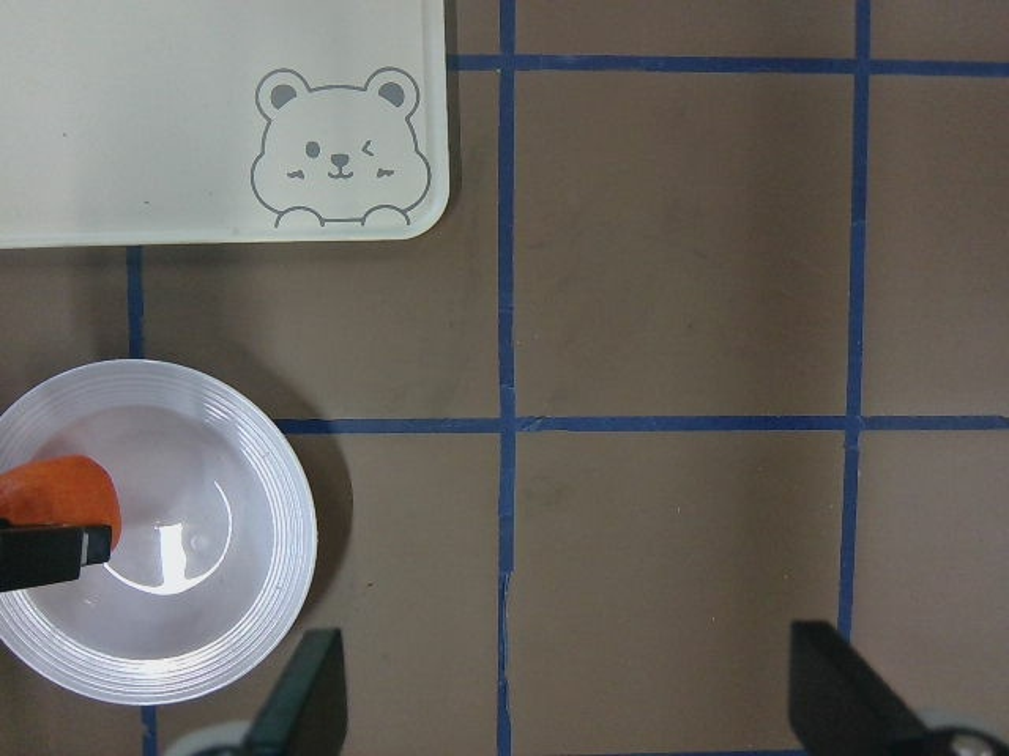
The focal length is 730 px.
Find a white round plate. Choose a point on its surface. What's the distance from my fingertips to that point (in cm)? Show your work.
Where the fingertips would meet: pixel (561, 641), depth ~ 16.0 cm
White round plate: pixel (197, 594), depth ~ 48.9 cm
Forward = object depth - fingertip depth = 48.9 - 16.0 = 32.9 cm
Right of the fingertips ~ -21.9 cm
Down from the fingertips ~ 8.7 cm
Total distance = sqrt(forward**2 + right**2 + down**2) = sqrt(32.9**2 + (-21.9)**2 + 8.7**2) = 40.5 cm
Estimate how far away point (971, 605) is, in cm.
51.9
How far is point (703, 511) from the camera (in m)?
0.507
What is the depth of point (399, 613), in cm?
50.5
